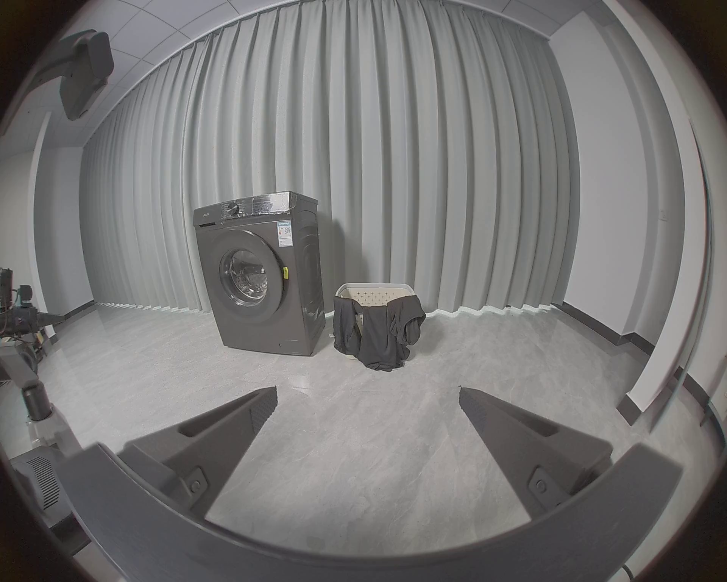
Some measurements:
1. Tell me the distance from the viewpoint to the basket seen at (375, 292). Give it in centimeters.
112.5 cm.
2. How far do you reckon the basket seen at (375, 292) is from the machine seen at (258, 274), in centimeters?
64.2 cm.
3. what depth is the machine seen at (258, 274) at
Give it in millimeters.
951 mm.
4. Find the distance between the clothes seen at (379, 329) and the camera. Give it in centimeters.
87.5 cm.
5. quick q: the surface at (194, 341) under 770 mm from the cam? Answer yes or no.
No.
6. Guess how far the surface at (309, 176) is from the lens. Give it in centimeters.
117.1 cm.
